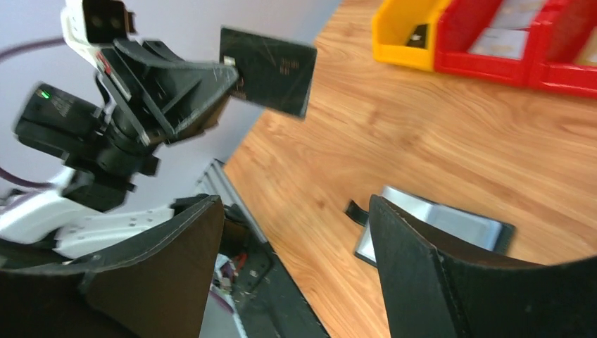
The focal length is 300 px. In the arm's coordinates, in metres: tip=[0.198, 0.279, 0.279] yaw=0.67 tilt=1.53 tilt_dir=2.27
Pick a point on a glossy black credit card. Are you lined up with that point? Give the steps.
Glossy black credit card: pixel (274, 63)
Going straight down, the gripper lands at: (459, 301)
Error right in the image ≈ -0.007 m
Error up in the image ≈ 0.118 m
Image right, in the arm's axes = (cos(yaw), sin(yaw)) = (cos(0.67), sin(0.67)) = (0.784, 0.621)
Image up, in the arm's axes = (-sin(yaw), cos(yaw)) = (-0.621, 0.784)
Move = error right * image right + error up * image up = -0.007 * (0.784, 0.621) + 0.118 * (-0.621, 0.784) = (-0.079, 0.088) m
Target = tip + move = (0.198, 0.279) + (-0.079, 0.088) = (0.119, 0.367) m
Length of the move = sqrt((-0.079)^2 + 0.088^2) = 0.118 m
Lined up (within 0.02 m)? 0.118 >= 0.02, so no
